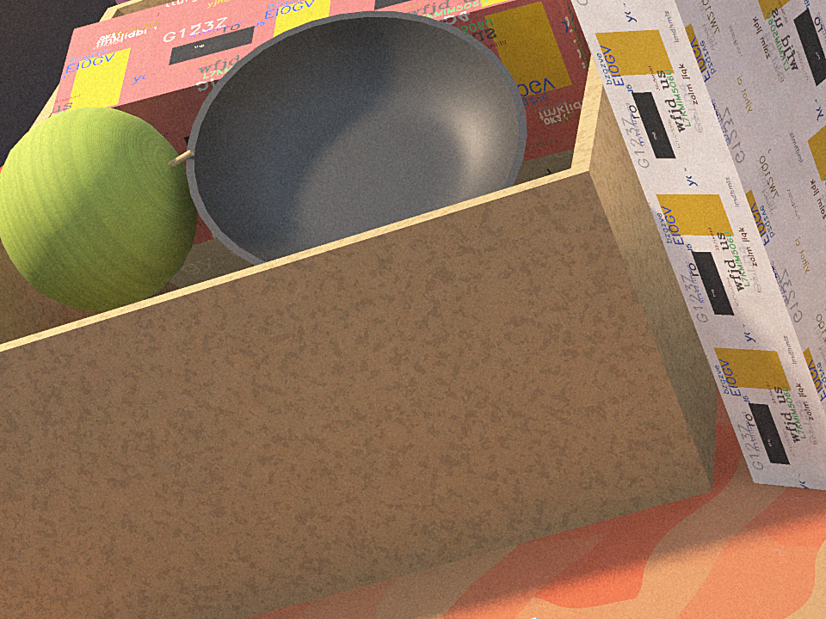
<question>how much behind the surface at x=548, y=346 is the surface at x=574, y=76
Report lengths in cm. Reply in plain English.</question>
<answer>Approximately 14.7 centimetres.</answer>
<question>how much behind the surface at x=699, y=85 is the bowl near x=351, y=132
Report lengths in cm. Reply in plain English.</question>
<answer>Approximately 20.0 centimetres.</answer>
<question>How far from the camera would you say the surface at x=260, y=429 is (cm)? Reply in plain English.</question>
<answer>91.1 centimetres from the camera.</answer>
<question>Roughly how far is the bowl near x=351, y=132 from the surface at x=699, y=85 in the actual scene (cm)? Reply in plain English.</question>
<answer>Straight line: 22.7 centimetres.</answer>
